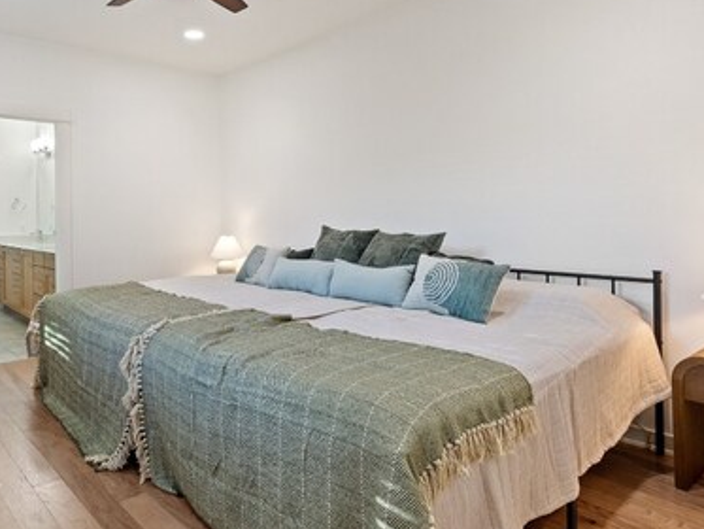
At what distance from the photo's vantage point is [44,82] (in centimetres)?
367

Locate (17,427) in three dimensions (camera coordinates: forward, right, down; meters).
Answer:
(2.60, -1.86, 0.92)

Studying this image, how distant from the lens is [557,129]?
308cm

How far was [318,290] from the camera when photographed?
10.5 feet

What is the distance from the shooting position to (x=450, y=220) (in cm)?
351

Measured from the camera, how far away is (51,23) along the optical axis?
3.32 m

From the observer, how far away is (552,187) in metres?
3.13

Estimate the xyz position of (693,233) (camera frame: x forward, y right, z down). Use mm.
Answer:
(2768, 1559, -166)

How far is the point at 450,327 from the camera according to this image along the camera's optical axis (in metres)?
2.39

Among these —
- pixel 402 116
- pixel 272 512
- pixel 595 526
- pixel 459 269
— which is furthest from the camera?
pixel 402 116

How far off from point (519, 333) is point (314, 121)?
266cm

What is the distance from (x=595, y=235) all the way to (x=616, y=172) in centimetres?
34

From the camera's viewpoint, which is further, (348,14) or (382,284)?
(348,14)

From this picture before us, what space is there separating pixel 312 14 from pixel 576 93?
1.85 metres

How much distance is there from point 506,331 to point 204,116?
3820mm

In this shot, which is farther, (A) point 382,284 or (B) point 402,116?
(B) point 402,116

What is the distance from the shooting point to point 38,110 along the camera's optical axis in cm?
364

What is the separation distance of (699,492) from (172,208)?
13.6ft

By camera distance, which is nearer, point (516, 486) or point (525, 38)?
point (516, 486)

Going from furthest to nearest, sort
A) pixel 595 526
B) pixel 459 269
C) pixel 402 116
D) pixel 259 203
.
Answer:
pixel 259 203
pixel 402 116
pixel 459 269
pixel 595 526

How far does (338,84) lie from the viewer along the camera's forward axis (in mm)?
4063

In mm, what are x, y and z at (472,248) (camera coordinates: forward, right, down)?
(3432, 721, -116)

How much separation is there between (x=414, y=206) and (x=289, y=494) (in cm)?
245
